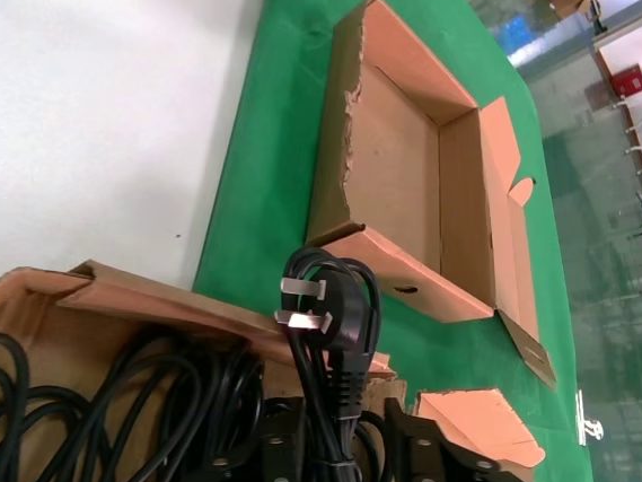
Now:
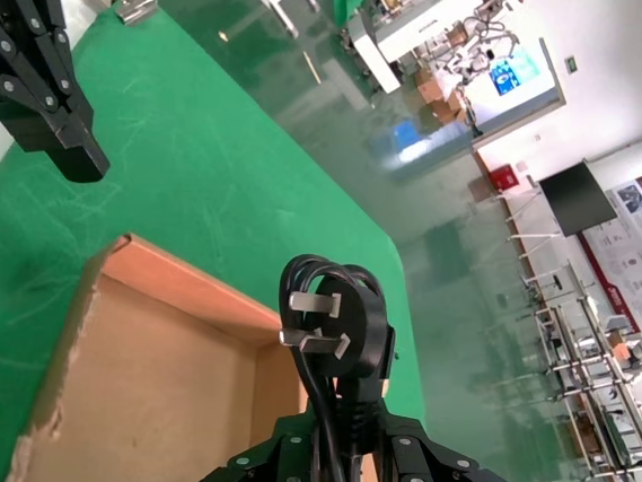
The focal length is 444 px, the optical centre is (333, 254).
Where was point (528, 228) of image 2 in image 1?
out of view
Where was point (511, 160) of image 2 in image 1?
[641, 60]
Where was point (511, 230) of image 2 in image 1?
[631, 142]
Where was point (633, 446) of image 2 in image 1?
out of view
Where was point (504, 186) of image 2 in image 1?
[628, 92]
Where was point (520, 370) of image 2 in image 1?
[626, 291]
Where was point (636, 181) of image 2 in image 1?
out of view
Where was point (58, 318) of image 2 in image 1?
[327, 56]
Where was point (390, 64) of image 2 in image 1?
out of view
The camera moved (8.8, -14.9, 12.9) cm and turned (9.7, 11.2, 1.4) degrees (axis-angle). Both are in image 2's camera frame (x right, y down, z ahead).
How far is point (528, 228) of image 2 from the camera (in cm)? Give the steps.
Match in image 1: out of view, so can't triangulate
Estimated depth ≈ 596.5 cm
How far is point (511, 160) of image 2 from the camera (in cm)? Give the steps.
Match in image 1: (641, 60)
Lens distortion: small
Without the rotation = (641, 60) rotated by (-9.7, -11.2, -1.4) degrees = (511, 153)
Parallax in y = 153 − 160 = -7 px, too small to triangulate
Estimated depth ≈ 617.1 cm
